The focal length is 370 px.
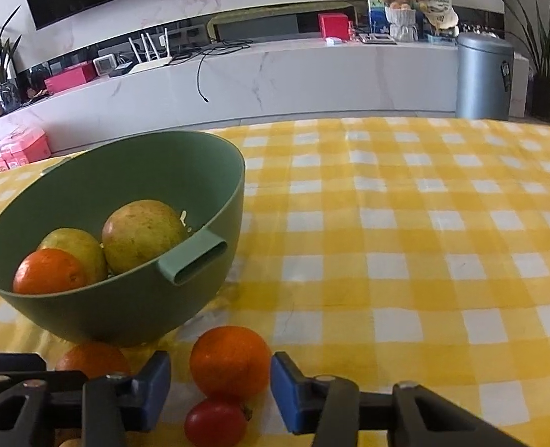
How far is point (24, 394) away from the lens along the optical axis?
7.0cm

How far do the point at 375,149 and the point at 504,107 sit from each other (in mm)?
1278

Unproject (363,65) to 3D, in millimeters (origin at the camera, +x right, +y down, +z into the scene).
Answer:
(395, -681, 1495)

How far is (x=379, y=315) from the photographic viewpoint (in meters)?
0.229

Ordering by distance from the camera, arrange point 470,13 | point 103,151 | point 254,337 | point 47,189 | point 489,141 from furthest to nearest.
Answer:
1. point 470,13
2. point 489,141
3. point 103,151
4. point 47,189
5. point 254,337

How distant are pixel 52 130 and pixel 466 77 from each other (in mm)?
1982

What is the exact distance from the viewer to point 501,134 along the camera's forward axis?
436 millimetres

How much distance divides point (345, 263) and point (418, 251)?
6.0 centimetres

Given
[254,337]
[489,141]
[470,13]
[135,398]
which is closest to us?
[135,398]

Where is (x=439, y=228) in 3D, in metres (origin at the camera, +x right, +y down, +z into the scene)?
(0.138, 0.000, 0.294)

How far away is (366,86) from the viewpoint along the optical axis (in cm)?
154.9

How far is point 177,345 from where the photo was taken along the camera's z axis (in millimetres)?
224

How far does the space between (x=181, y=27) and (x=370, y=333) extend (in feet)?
6.037

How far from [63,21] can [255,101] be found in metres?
1.148

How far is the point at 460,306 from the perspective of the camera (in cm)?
22.7

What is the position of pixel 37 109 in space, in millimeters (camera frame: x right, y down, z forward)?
(-1208, -644, 1630)

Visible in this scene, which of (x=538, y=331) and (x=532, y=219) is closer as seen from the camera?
(x=538, y=331)

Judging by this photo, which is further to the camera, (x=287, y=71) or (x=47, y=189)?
(x=287, y=71)

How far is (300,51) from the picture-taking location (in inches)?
58.39

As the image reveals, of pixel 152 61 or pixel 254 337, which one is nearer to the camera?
pixel 254 337

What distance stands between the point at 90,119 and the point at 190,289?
5.880ft

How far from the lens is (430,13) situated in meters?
1.467

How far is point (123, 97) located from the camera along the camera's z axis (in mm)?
1608
